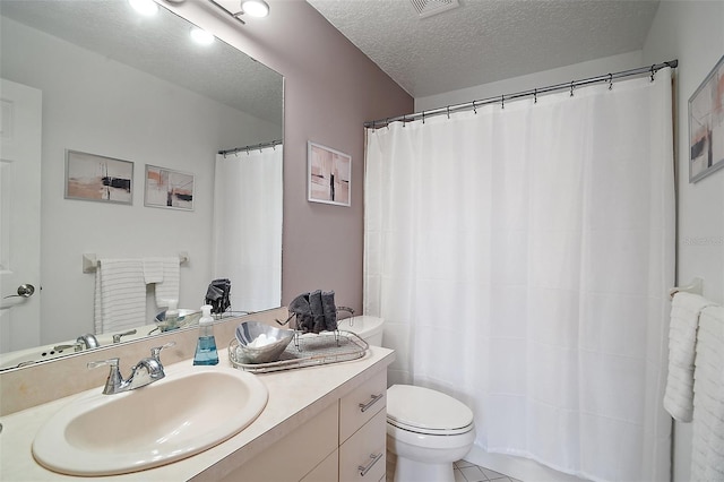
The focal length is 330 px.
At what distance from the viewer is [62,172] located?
91 centimetres

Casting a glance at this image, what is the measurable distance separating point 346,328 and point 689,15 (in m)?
1.97

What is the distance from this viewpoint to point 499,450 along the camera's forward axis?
5.86 ft

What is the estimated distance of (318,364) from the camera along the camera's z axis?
115 cm

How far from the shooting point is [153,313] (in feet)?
3.69

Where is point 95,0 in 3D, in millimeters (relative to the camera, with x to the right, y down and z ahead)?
(-799, -721, 992)

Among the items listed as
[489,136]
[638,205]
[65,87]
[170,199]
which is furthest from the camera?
[489,136]

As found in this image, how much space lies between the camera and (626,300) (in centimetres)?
151

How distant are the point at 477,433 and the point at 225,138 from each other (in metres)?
1.98

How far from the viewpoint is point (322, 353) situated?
122 centimetres

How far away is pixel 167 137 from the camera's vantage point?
3.80ft

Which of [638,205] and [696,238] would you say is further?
[638,205]

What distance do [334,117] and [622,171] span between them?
149 cm

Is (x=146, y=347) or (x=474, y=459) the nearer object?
(x=146, y=347)

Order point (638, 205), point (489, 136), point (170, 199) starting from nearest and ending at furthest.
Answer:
point (170, 199)
point (638, 205)
point (489, 136)

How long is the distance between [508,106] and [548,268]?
880 mm

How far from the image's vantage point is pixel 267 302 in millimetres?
1521

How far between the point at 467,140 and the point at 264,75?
113 cm

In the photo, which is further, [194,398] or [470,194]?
[470,194]

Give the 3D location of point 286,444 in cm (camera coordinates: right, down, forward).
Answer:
(-19, 51, 83)

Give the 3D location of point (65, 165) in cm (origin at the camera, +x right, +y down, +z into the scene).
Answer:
(-82, -21, 91)

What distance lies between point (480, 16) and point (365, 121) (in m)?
0.86

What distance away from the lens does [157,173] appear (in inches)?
44.2
